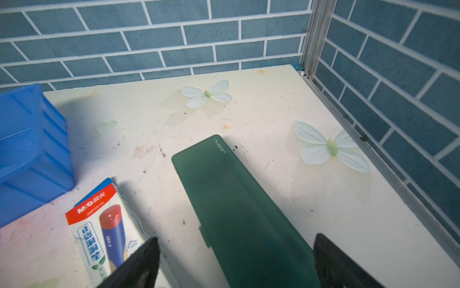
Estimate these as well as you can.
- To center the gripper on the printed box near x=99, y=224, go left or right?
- Left
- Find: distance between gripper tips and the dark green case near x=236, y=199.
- Approx. 7.5 cm
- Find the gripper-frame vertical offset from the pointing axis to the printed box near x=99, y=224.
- 4.8 cm down
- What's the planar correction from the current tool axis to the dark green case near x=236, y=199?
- 0.5 cm to the right, 3.3 cm down
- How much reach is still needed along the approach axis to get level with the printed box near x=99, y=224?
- Approx. 4.9 cm
